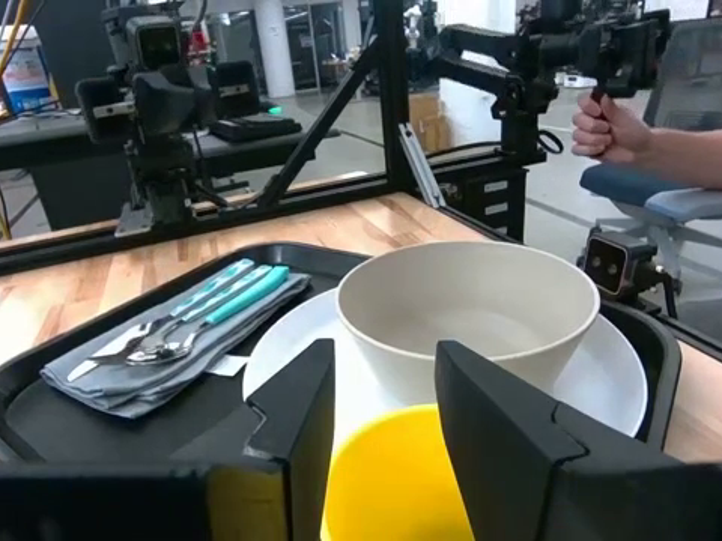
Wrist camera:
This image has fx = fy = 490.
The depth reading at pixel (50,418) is 36.1 centimeters.
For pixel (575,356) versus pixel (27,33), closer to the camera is pixel (575,356).
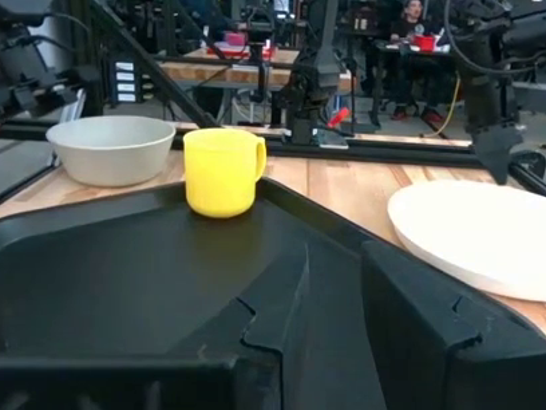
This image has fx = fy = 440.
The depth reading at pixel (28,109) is 44.9 centimeters.
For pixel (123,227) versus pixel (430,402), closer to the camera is pixel (430,402).
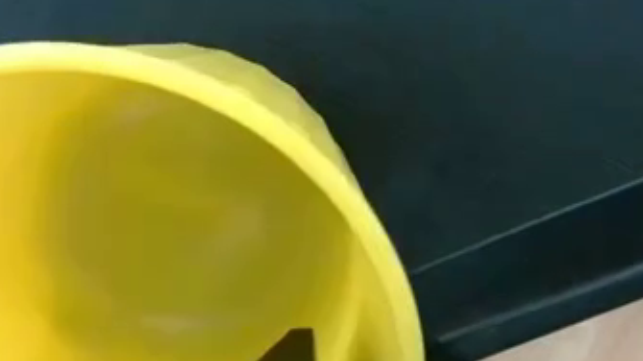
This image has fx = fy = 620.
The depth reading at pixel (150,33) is 17.2 centimeters.
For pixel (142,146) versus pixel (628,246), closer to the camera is pixel (142,146).
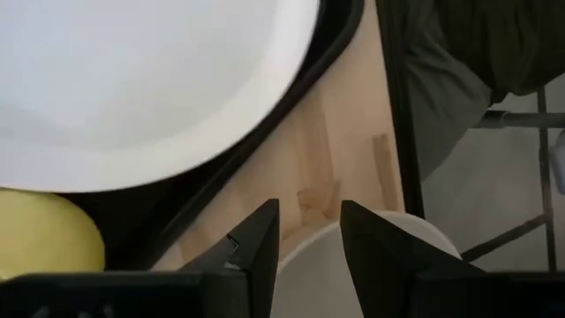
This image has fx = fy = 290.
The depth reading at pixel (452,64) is 46.2 centimeters.
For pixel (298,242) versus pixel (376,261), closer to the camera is pixel (376,261).
